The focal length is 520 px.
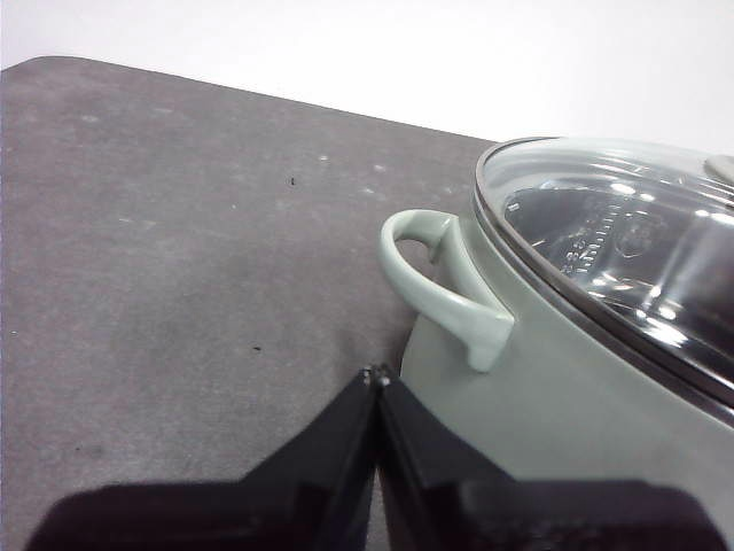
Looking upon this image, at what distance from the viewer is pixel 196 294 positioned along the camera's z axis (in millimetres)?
336

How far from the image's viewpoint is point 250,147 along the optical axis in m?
0.556

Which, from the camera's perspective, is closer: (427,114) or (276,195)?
(276,195)

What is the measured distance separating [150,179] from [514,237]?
14.35 inches

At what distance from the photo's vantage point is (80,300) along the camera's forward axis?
1.013 feet

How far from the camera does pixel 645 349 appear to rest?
14.8cm

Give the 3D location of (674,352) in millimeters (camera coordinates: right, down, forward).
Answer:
(82, 21, 144)

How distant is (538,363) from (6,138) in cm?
48.9

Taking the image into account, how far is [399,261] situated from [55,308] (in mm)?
220

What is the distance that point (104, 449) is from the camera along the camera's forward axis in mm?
235

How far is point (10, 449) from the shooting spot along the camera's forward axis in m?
0.225

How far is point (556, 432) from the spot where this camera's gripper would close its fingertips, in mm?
75

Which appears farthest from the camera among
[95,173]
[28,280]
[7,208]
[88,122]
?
[88,122]

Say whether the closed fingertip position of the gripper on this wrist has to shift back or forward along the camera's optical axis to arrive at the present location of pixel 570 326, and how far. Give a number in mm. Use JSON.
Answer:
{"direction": "forward", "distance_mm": 28}

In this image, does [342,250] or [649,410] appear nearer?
[649,410]

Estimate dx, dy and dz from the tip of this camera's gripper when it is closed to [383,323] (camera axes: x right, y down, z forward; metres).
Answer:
(0.005, 0.005, 0.222)

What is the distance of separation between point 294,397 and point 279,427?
21 millimetres

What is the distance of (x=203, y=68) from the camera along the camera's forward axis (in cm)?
69.1

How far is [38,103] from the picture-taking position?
0.525 metres

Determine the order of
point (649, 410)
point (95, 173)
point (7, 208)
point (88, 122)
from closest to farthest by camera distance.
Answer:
point (649, 410) < point (7, 208) < point (95, 173) < point (88, 122)

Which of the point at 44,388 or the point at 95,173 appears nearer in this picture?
the point at 44,388

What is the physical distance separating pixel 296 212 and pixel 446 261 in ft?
0.892

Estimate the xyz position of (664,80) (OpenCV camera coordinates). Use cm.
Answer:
(41.7, -28.2, 75.6)

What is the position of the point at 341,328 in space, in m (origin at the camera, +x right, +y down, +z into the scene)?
(-0.023, 0.034, 0.340)

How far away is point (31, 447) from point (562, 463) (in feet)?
0.721

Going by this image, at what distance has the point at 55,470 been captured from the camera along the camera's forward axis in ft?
0.731

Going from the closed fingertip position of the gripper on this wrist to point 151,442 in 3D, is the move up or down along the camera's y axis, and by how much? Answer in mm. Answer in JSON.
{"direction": "down", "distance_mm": 51}
